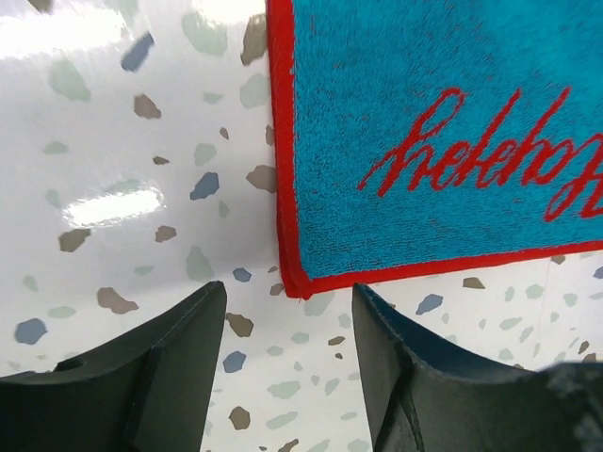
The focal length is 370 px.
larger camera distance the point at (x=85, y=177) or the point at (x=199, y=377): the point at (x=85, y=177)
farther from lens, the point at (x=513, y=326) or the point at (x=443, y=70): the point at (x=513, y=326)
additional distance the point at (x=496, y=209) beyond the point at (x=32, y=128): 5.9 cm
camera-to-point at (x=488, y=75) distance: 16.9 cm
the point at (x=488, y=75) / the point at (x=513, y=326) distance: 17.2 cm
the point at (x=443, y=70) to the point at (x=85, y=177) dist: 16.2 cm
